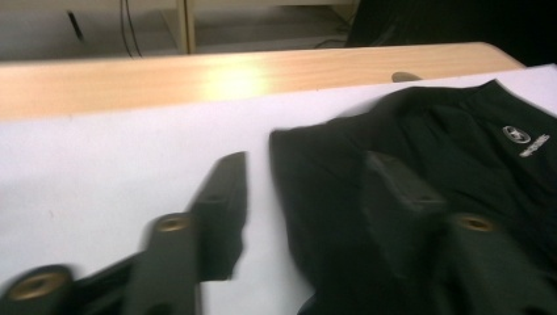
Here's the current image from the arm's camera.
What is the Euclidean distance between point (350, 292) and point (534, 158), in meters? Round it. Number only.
0.22

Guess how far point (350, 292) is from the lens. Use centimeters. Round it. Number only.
15

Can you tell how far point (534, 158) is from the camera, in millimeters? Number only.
252

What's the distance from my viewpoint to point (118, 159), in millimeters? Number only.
185

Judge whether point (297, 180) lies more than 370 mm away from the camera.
No

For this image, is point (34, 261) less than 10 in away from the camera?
Yes

